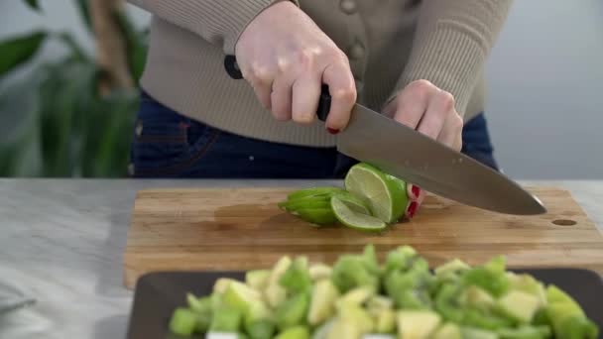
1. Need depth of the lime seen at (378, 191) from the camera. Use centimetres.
about 118.1cm
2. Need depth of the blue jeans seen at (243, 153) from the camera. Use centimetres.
about 132.8cm
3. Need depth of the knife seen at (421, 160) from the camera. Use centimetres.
about 114.1cm
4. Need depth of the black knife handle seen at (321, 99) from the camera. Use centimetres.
about 113.9cm
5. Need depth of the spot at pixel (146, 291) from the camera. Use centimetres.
about 102.3cm
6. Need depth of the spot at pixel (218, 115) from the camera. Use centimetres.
about 131.2cm
